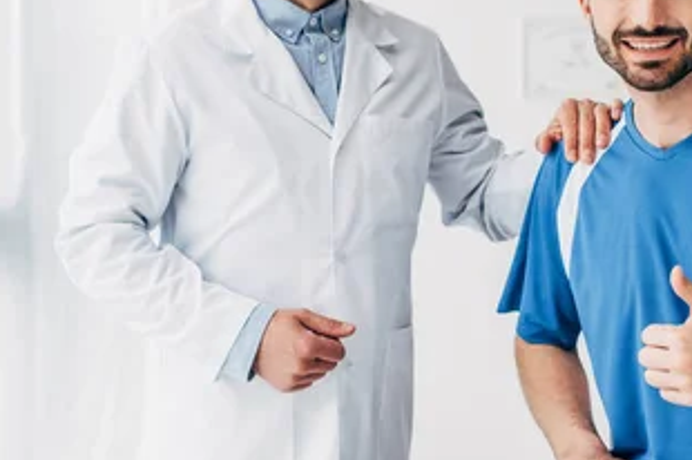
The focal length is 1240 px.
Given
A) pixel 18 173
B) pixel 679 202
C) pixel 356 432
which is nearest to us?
pixel 679 202

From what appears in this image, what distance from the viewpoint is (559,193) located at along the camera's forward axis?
5.76 feet

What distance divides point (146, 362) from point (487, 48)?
134 centimetres

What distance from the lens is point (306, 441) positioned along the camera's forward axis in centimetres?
193

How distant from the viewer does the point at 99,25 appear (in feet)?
11.4

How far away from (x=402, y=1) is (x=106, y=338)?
1.29 metres

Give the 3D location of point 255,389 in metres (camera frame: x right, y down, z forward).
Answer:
(-0.14, 0.24, 1.92)

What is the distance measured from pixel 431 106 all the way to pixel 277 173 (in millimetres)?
320

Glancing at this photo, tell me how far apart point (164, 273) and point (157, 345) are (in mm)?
156

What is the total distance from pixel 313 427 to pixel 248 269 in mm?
265

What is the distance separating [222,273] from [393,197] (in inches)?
11.9

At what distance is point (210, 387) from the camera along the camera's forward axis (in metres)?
1.94

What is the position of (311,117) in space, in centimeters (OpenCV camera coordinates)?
(-5, -18, 197)

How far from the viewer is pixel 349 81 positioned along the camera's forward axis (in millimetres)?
1995

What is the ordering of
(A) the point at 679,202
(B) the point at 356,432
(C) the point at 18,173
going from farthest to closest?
1. (C) the point at 18,173
2. (B) the point at 356,432
3. (A) the point at 679,202

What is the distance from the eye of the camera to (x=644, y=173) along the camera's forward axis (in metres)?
1.61

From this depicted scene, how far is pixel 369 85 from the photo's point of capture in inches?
79.1

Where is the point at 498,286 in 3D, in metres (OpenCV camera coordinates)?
(0.44, 0.17, 3.61)

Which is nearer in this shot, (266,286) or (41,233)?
(266,286)

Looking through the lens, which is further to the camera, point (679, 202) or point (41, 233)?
point (41, 233)

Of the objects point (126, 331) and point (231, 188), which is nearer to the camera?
point (231, 188)

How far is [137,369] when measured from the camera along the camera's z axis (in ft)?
11.9

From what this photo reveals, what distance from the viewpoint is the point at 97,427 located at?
3.54 m
